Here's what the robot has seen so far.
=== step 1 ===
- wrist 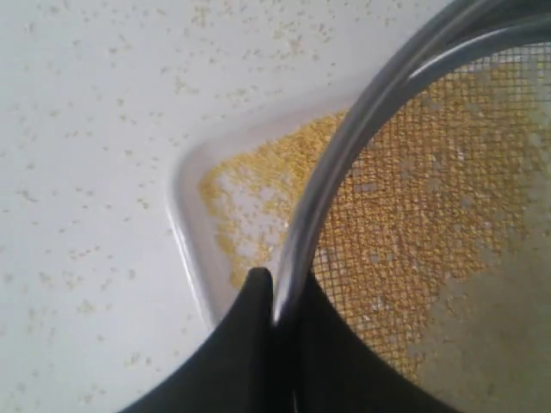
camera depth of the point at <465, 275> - 21.2 cm.
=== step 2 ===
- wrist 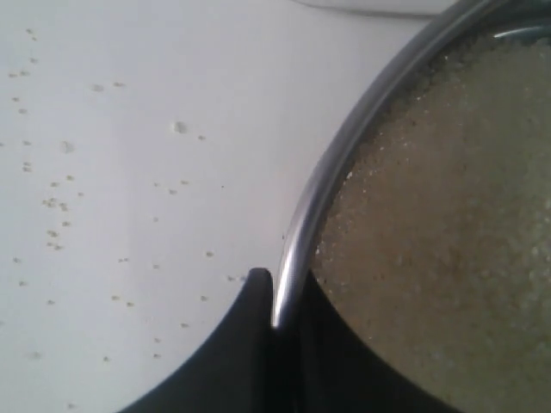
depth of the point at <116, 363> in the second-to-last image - 22.1 cm.
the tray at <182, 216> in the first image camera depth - 22.2 cm.
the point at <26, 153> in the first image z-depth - 22.6 cm.
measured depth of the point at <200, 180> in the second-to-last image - 22.4 cm.
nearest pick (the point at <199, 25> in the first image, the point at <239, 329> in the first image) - The point at <239, 329> in the first image.
